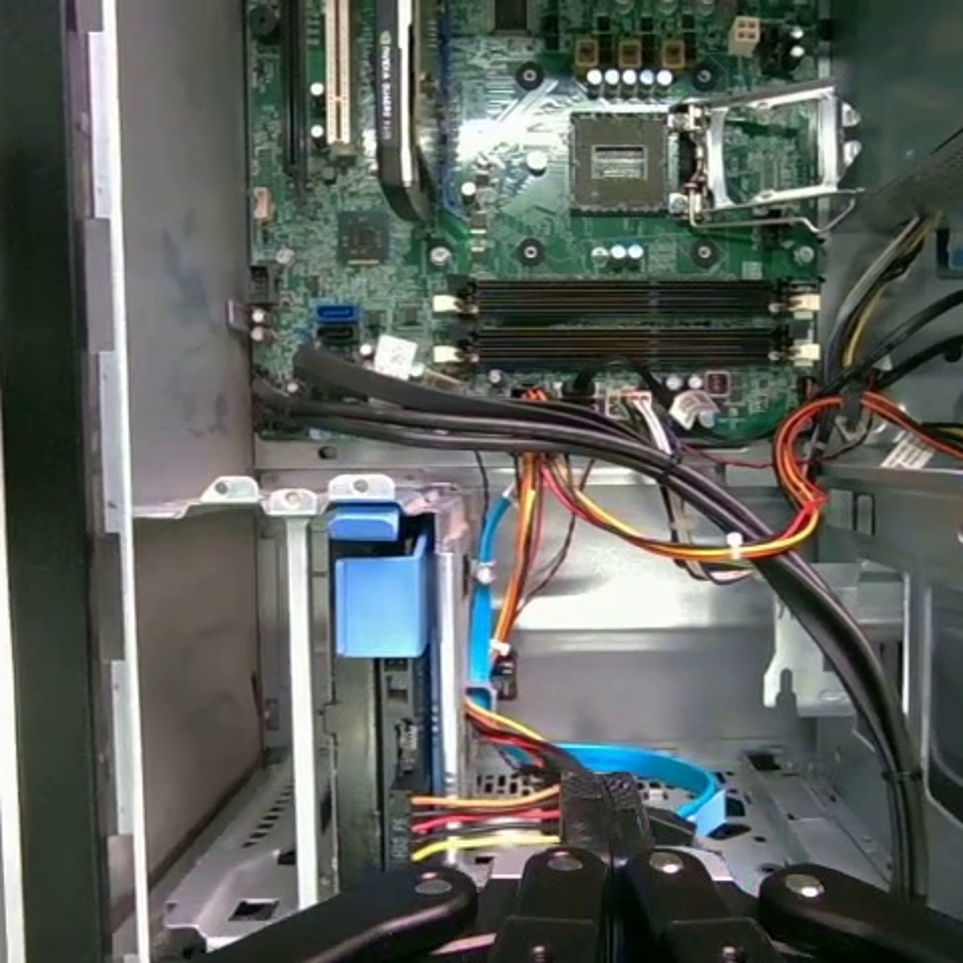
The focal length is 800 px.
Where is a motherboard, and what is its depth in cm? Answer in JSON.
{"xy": [475, 169], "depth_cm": 34.0}
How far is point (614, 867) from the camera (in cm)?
12.0
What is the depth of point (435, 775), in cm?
22.0
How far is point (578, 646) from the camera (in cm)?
36.7
